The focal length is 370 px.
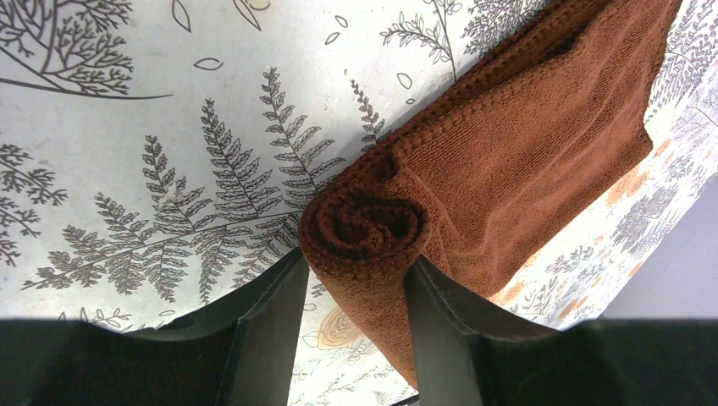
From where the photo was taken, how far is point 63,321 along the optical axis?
3.4cm

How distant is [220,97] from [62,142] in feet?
0.126

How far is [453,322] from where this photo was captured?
0.241 feet

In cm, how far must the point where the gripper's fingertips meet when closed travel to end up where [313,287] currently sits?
3.1

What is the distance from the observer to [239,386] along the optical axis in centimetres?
6.7

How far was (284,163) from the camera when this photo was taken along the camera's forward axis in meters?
0.123

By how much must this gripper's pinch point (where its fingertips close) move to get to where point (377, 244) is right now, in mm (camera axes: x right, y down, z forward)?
(8, -6, -19)

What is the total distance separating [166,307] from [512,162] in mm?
160

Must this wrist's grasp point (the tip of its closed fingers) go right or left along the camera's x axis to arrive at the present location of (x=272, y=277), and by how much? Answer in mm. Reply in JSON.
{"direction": "left", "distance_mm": 23}

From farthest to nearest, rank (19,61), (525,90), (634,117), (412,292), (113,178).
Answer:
1. (634,117)
2. (525,90)
3. (412,292)
4. (113,178)
5. (19,61)

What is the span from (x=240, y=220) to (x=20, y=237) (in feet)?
0.185

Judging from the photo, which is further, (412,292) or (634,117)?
(634,117)

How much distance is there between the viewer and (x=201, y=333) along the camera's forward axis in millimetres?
63

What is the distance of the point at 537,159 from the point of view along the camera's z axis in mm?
184

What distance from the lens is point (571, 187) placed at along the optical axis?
22.9 cm

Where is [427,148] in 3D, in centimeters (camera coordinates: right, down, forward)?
(2.6, -2.3, 14.2)

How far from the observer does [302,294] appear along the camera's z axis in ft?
0.457

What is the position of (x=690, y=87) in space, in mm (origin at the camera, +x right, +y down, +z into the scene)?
(269, -97, 294)

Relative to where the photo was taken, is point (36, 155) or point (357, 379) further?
point (357, 379)

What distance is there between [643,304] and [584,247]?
1.373ft

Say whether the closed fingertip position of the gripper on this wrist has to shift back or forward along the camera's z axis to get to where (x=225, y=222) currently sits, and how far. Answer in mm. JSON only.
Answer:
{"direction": "back", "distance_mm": 27}

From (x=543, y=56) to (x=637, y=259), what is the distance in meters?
0.578

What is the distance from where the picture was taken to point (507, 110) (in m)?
0.153

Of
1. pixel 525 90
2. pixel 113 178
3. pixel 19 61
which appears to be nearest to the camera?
pixel 19 61

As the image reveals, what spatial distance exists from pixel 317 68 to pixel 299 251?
0.065 metres

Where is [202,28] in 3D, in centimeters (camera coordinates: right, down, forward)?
(-3.9, -4.4, 8.9)

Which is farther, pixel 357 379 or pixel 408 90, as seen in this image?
pixel 357 379
